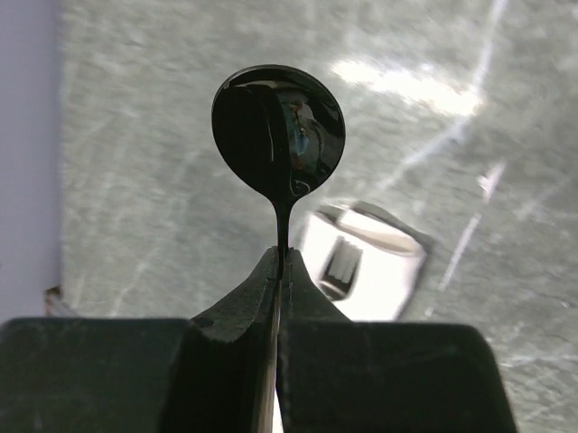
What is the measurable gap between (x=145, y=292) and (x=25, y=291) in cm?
27.6

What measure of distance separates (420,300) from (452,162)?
106mm

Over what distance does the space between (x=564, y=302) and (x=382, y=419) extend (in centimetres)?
25.5

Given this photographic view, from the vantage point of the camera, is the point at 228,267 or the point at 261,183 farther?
the point at 228,267

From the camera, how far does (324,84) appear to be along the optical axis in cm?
27.1

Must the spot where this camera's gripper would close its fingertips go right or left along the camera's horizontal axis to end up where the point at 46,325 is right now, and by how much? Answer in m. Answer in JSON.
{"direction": "left", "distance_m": 0.019}

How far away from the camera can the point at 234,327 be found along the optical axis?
69 mm

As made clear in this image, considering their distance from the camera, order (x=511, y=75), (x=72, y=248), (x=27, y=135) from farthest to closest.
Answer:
1. (x=72, y=248)
2. (x=27, y=135)
3. (x=511, y=75)

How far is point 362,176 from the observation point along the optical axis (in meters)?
0.272

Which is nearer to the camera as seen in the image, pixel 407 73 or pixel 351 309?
pixel 407 73

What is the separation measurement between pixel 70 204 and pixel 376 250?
1.513 feet

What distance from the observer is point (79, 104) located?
0.444 meters

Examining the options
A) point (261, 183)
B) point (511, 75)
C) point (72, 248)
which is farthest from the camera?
point (72, 248)

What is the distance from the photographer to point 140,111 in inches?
15.24

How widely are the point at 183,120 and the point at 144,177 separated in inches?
3.73

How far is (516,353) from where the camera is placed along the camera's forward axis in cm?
24.2

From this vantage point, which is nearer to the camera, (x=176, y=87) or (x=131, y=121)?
(x=176, y=87)

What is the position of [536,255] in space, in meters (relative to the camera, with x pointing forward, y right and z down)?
(0.223, 0.153, 0.026)

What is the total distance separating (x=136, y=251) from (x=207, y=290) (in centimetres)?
12.2

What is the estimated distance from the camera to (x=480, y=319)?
0.249 m

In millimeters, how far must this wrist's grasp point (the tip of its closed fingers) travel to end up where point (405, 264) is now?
125

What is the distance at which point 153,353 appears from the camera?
0.032 m

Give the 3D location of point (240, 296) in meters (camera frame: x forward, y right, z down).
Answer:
(0.094, -0.015, 0.022)

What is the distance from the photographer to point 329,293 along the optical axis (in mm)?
293

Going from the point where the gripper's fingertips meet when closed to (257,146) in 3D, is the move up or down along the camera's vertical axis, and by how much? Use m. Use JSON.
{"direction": "up", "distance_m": 0.040}

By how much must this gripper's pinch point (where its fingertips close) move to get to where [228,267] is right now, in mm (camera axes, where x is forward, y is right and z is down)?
(218, -64, 36)

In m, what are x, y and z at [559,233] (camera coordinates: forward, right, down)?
(0.214, 0.161, 0.011)
